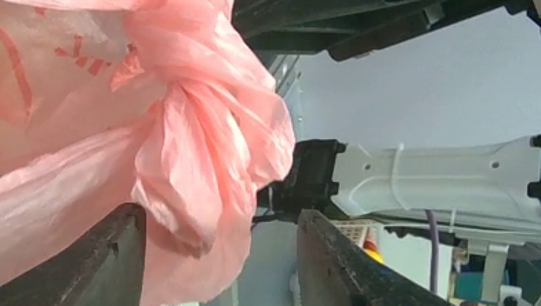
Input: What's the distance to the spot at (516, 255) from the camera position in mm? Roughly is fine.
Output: about 990 mm
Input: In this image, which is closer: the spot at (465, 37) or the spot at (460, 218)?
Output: the spot at (465, 37)
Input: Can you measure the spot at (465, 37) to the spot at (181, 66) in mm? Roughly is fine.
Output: about 747 mm
